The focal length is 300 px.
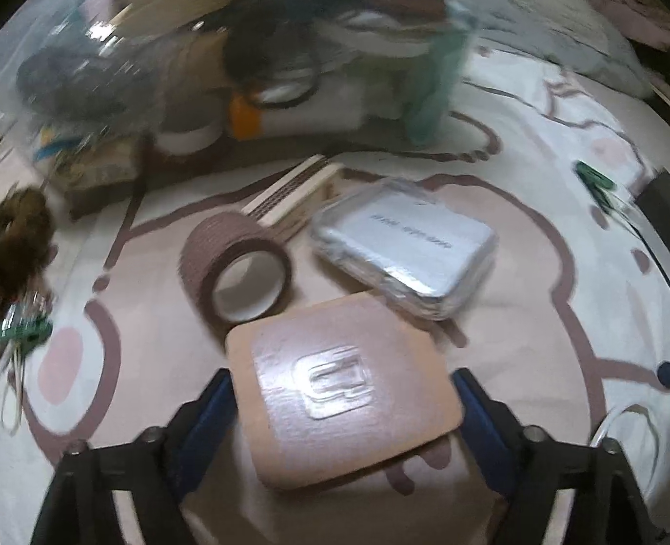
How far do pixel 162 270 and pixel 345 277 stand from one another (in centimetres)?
9.4

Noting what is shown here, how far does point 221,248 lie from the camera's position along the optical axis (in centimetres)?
9.2

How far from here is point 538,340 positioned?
114mm

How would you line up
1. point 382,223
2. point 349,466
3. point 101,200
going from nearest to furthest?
1. point 349,466
2. point 382,223
3. point 101,200

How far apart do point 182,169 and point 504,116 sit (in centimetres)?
27.4

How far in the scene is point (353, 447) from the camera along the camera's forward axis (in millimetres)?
83

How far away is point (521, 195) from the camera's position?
167 mm

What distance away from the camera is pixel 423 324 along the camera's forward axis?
109 millimetres

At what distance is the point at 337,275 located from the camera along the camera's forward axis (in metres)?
0.133

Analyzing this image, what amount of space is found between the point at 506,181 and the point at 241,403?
0.201 m

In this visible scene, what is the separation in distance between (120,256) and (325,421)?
149mm

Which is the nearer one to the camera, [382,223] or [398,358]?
[398,358]

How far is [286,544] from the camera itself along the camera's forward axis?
72 mm

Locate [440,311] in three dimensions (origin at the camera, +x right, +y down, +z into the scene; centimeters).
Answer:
(4.0, 1.4, 10.8)

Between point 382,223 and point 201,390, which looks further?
point 382,223

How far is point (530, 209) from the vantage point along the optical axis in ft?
0.525

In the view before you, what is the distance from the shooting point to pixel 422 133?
19.5 cm

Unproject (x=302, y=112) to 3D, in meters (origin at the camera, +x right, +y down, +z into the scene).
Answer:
(-0.019, -0.094, 0.158)

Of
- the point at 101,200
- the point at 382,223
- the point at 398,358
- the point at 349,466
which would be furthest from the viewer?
the point at 101,200

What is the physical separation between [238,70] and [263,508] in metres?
0.200

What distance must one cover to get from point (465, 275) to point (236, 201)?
127 millimetres

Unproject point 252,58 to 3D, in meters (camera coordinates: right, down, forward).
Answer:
(-0.044, -0.113, 0.125)

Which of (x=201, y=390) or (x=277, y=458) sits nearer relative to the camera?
(x=277, y=458)
